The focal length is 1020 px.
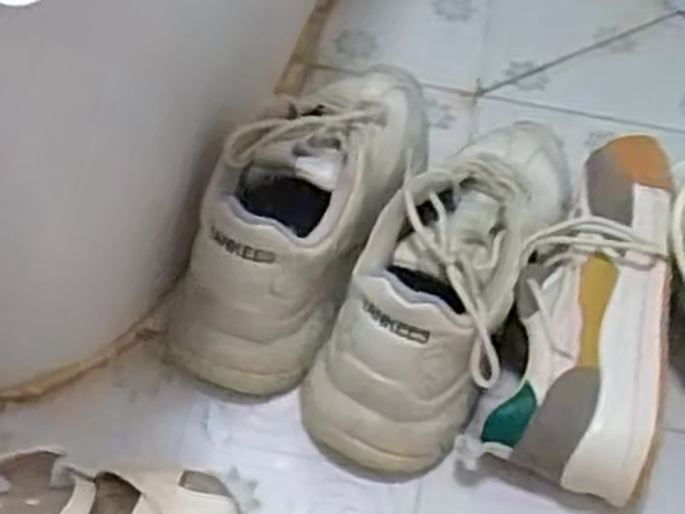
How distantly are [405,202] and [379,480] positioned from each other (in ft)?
0.561

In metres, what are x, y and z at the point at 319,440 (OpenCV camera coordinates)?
(-0.014, 0.113, 0.623)

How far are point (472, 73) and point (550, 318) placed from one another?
1.106ft

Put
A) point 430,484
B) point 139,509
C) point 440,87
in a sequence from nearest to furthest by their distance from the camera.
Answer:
point 139,509, point 430,484, point 440,87

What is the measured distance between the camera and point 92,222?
0.724 m

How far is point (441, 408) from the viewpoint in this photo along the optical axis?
0.607 m

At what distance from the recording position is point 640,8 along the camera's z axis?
95.0 centimetres

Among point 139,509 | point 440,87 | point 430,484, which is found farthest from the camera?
point 440,87

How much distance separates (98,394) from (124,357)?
0.098 feet

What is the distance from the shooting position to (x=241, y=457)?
0.623 meters

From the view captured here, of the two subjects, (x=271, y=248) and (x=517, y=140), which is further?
(x=517, y=140)

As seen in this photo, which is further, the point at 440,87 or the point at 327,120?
the point at 440,87

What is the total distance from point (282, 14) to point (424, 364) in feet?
1.907

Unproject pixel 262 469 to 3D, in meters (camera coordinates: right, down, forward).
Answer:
(-0.049, 0.130, 0.618)

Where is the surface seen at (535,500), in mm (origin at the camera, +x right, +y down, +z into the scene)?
(117, 148, 616)

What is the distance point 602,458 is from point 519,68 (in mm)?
413

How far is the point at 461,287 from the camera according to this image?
0.594 meters

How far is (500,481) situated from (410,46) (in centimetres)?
42.6

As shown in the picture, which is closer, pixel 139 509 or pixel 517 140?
pixel 139 509

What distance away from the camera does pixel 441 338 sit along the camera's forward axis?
0.576m

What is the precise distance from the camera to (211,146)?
0.678m

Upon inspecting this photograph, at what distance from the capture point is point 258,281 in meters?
0.599

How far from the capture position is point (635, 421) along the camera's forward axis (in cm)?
59.4
